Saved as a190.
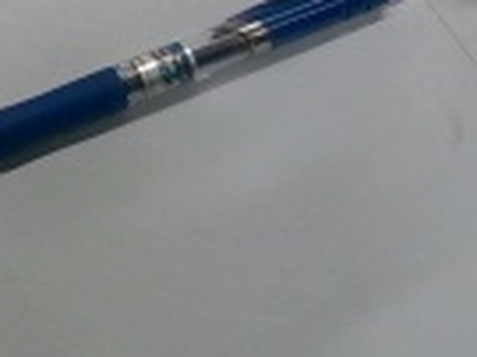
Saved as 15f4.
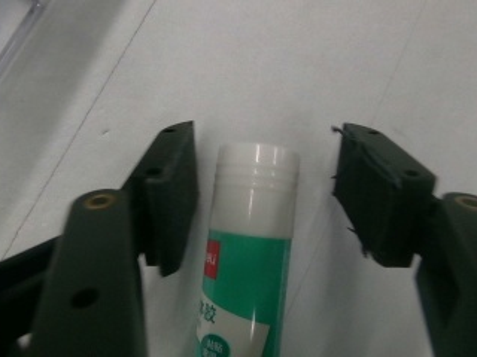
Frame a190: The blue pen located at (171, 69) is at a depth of 0.204 meters.
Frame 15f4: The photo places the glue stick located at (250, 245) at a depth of 0.087 meters.
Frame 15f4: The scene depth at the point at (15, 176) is 0.108 meters.
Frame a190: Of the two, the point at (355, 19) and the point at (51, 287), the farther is the point at (355, 19).
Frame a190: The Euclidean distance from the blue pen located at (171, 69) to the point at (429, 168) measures 0.075 meters.
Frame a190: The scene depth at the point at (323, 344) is 0.184 meters.
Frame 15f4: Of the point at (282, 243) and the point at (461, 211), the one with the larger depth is the point at (282, 243).
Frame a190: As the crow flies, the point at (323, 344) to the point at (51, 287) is 0.066 meters.
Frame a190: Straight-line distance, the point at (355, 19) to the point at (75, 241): 0.105 meters.
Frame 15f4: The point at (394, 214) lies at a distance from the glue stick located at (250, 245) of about 0.036 meters.
